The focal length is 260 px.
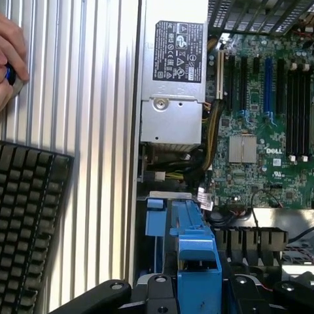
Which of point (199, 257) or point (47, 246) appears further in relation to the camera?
point (47, 246)

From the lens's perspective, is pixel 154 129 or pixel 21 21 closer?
pixel 154 129

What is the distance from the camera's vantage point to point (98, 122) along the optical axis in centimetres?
43.5

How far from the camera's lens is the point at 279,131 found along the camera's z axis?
1.325 feet

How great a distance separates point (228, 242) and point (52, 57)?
402 millimetres

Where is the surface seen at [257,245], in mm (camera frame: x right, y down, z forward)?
(132, 116, 327)

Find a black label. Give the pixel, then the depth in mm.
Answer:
(174, 73), 264 mm

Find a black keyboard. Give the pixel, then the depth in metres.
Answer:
[11, 230], 0.392 metres

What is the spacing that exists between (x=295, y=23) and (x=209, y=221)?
0.344 metres

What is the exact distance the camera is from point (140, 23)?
0.267 meters

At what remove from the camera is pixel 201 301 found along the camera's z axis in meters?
0.103

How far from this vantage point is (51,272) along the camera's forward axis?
1.388 feet

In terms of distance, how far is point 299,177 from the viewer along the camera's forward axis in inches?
15.76

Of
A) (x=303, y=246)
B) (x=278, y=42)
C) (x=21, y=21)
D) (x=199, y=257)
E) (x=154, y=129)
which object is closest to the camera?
(x=199, y=257)

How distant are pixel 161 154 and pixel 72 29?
260 millimetres

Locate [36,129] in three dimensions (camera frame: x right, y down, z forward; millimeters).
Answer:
(-197, -45, 433)

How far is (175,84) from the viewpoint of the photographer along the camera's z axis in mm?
264

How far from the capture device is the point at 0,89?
40.1 centimetres

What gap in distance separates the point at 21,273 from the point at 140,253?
0.680 feet
